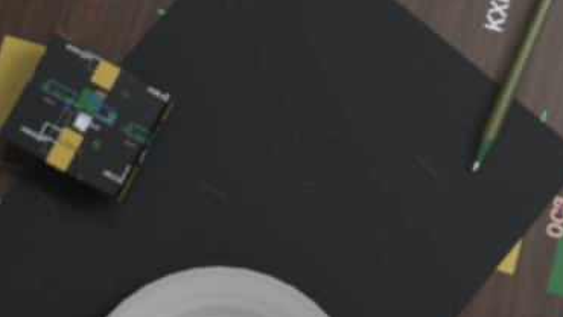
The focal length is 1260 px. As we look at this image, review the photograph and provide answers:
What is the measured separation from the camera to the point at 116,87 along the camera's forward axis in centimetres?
74.8

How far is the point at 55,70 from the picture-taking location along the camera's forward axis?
749mm

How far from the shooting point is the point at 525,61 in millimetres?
773

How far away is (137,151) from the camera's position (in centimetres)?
74.6

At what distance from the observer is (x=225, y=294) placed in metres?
0.755

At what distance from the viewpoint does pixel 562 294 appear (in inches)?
30.34

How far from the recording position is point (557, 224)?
2.540 feet

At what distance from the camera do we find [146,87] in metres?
0.748
